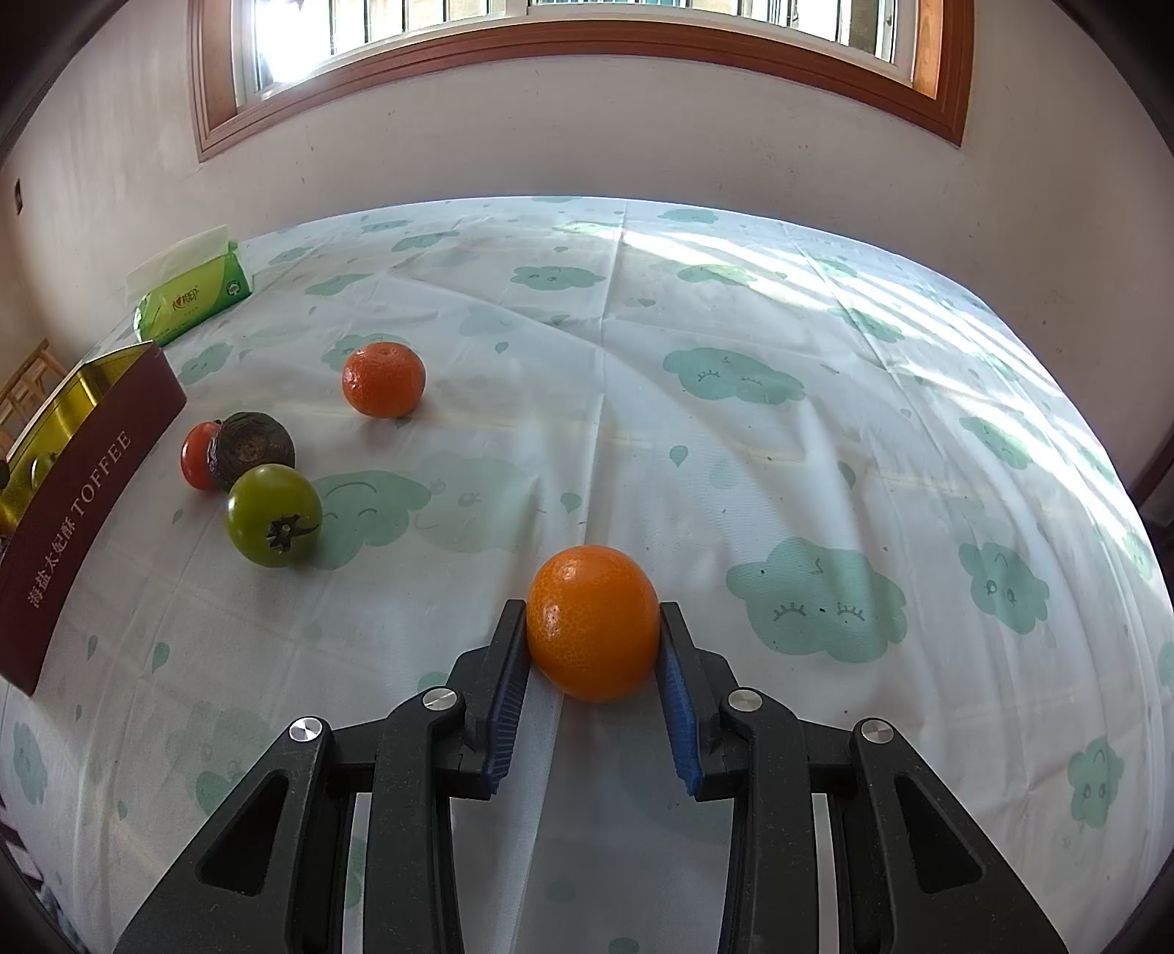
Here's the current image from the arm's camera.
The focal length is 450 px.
Operator: Suppose a detector swapped the horizontal pixel positions of the orange @ x=593, y=610 and the dark fruit @ x=250, y=439, with x growing rightward. Would the x-value it gives the orange @ x=593, y=610 be too small or too large?
Robot: too small
Operator: Suppose the orange @ x=593, y=610 is centered in the frame; which way should the camera turn to center the dark fruit @ x=250, y=439 instead, left or right?
Robot: left
Operator: To move the green tomato @ x=275, y=508 toward the middle of the image, do I slide it right or left?
Robot: right
Operator: With one ping from a sonar on the camera, would it pick up the echo off the dark fruit @ x=250, y=439 after the one off the orange @ x=593, y=610?
Robot: yes
